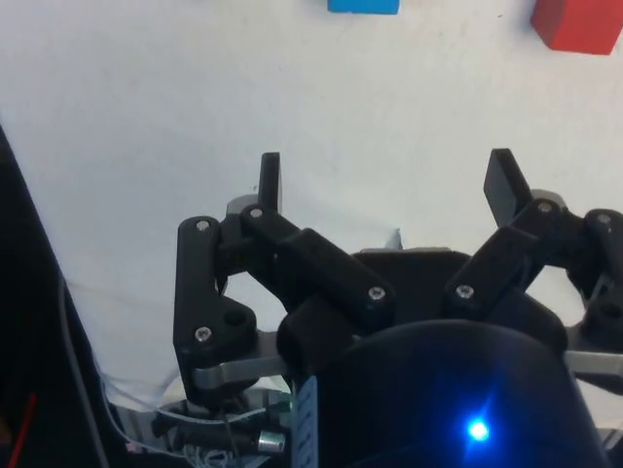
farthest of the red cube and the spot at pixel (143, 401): The spot at pixel (143, 401).
